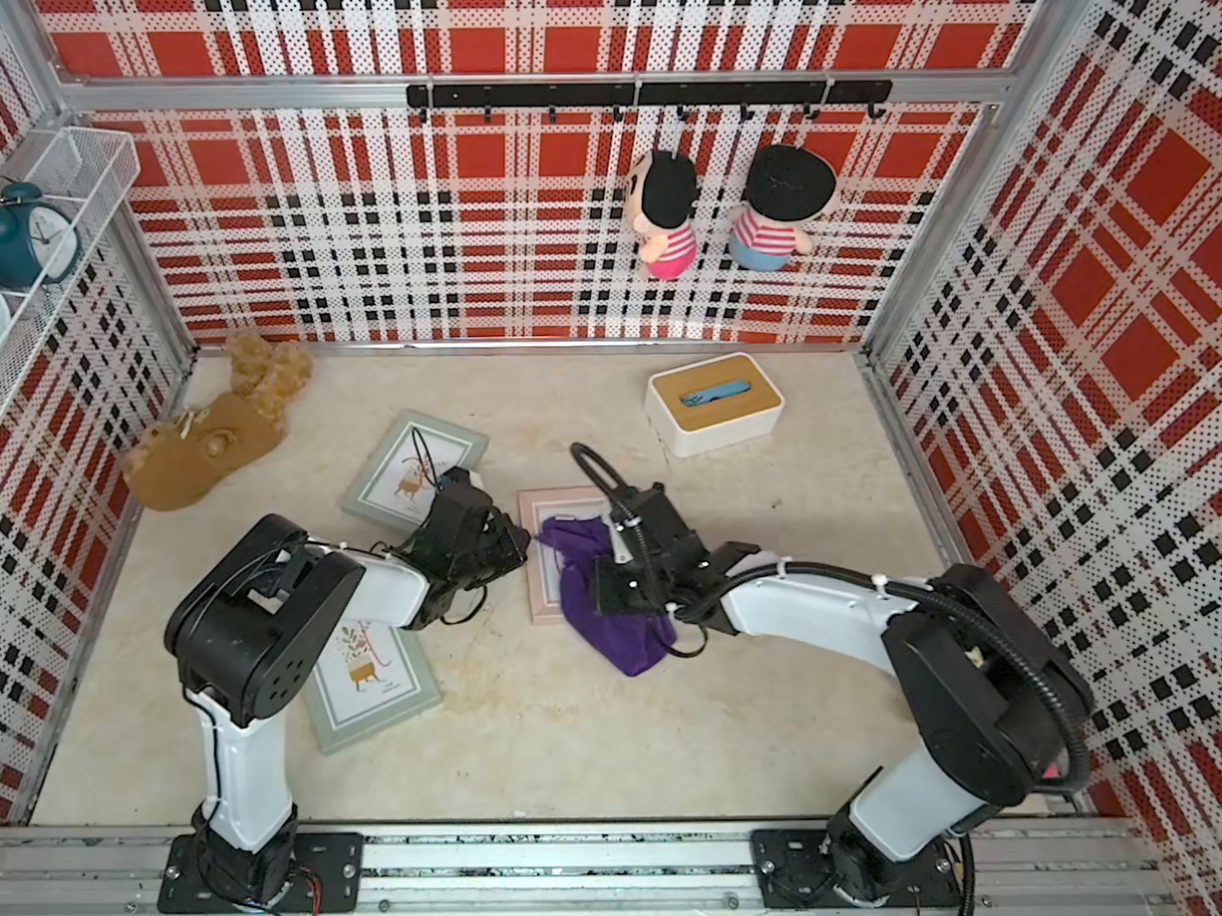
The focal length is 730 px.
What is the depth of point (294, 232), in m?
1.112
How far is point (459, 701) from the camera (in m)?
0.866
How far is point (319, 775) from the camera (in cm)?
82.4
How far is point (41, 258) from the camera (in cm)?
73.6
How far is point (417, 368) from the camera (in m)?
1.232
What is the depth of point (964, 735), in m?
0.463
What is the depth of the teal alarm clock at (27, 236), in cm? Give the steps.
Endpoints: (27, 181), (27, 291)
Real span: about 11.7 cm
Span in pixels = 291 - 181 = 110 px
Depth = focal length * real span / span in pixels = 730 * 11.7 / 110 = 77.6 cm
